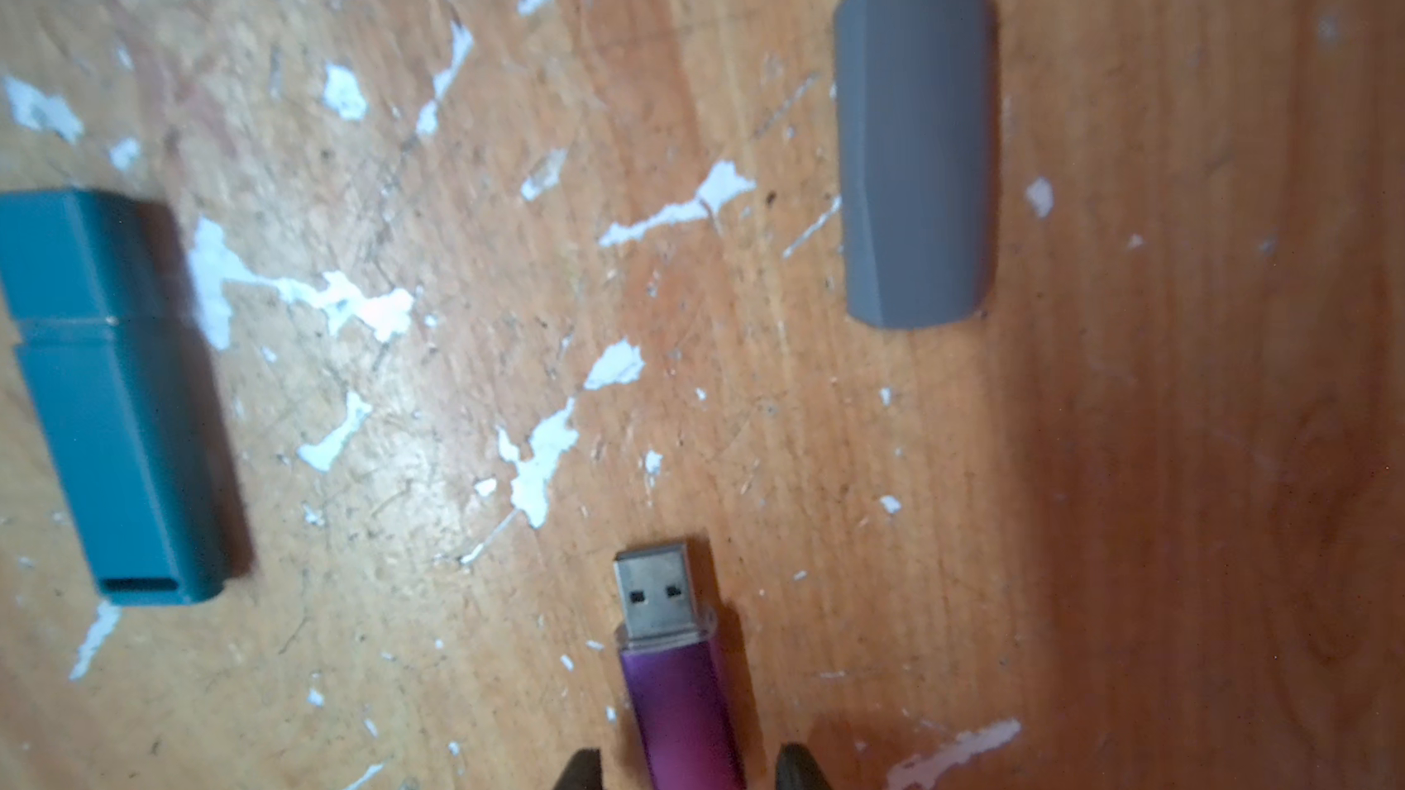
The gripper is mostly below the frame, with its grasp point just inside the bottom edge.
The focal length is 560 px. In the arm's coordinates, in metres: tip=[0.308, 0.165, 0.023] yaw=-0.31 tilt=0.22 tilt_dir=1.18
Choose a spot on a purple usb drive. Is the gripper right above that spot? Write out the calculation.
Purple usb drive: pixel (680, 709)
Spot straight below the gripper: (696, 764)
Error right in the picture ≈ -0.003 m
Error up in the picture ≈ 0.010 m
Picture right, in the arm's axes = (cos(yaw), sin(yaw)) = (cos(-0.31), sin(-0.31)) = (0.952, -0.305)
Picture up, in the arm's axes = (-sin(yaw), cos(yaw)) = (0.305, 0.952)
Move = error right * picture right + error up * picture up = -0.003 * (0.952, -0.305) + 0.010 * (0.305, 0.952) = (0.000, 0.010) m
Goal = tip + move = (0.308, 0.165) + (0.000, 0.010) = (0.308, 0.175) m
Distance to move = sqrt(0.000^2 + 0.010^2) = 0.010 m
Lined up (within 0.02 m)? 0.010 < 0.02, so yes
